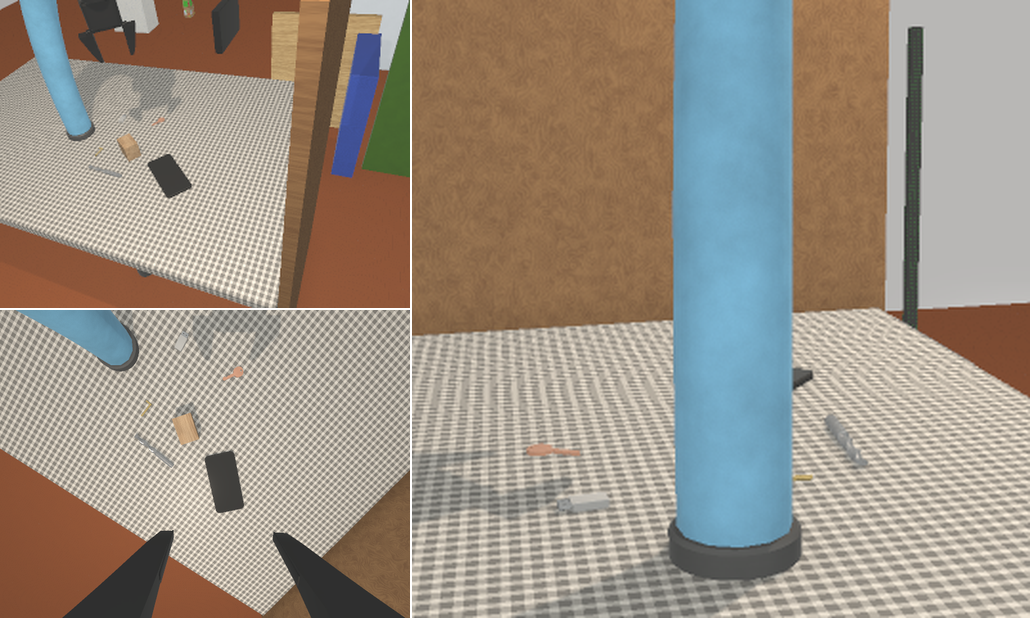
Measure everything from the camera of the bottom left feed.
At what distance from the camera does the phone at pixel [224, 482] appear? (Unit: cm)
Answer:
Depth: 43.3 centimetres.
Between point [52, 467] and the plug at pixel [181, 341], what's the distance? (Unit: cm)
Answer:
I get 42.6 centimetres.
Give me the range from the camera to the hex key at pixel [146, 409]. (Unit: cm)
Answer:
40.2 centimetres or so.
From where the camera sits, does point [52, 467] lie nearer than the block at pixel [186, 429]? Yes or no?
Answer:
no
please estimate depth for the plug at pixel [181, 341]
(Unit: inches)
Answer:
I'd estimate 14.6 inches.
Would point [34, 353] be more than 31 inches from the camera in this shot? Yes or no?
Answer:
no
